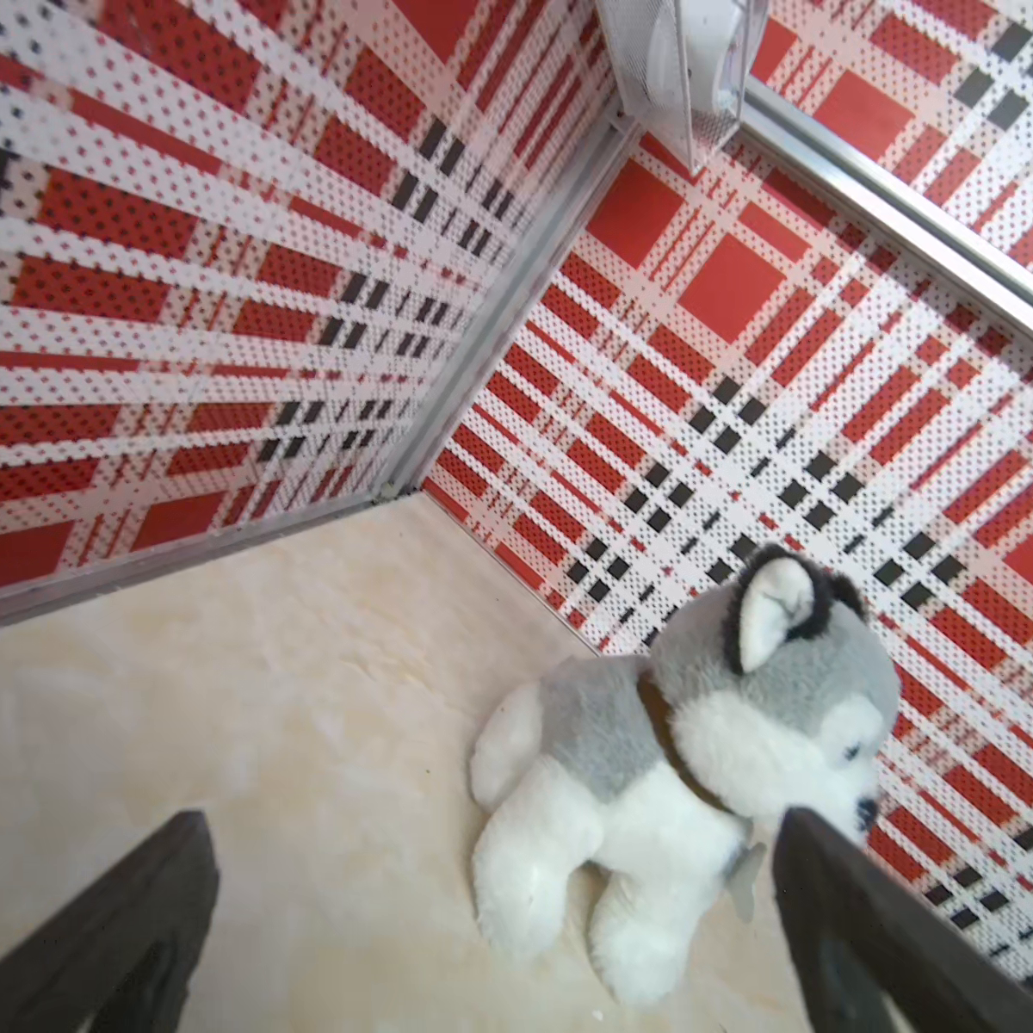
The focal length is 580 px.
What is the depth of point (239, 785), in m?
0.27
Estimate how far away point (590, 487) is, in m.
0.63
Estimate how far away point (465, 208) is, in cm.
45.1
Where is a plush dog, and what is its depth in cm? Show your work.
Location: (645, 765)
Opposite edges: (477, 906), (893, 669)
Apparent span = sqrt((893 - 477)^2 + (906 - 669)^2) = 479 px
True span ≈ 22.3 cm
Distance = focal length * true span / apparent span = 580 * 22.3 / 479 = 27.0 cm
